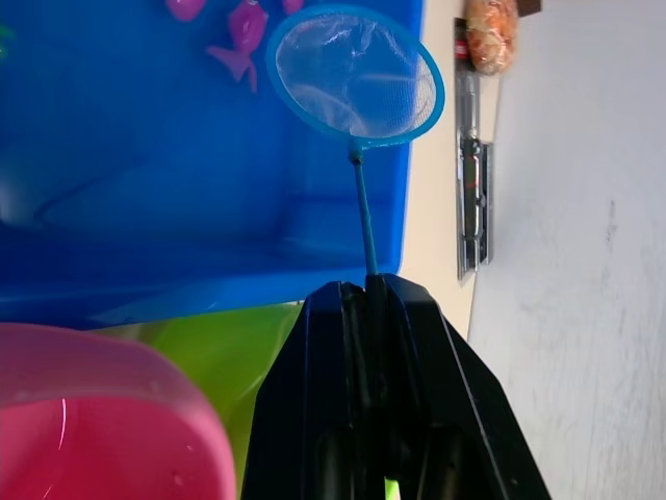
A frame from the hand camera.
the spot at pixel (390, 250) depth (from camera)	218 mm
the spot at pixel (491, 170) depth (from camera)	516 mm
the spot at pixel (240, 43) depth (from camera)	212 mm
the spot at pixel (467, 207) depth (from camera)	468 mm
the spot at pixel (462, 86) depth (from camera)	437 mm
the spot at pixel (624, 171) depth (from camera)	460 mm
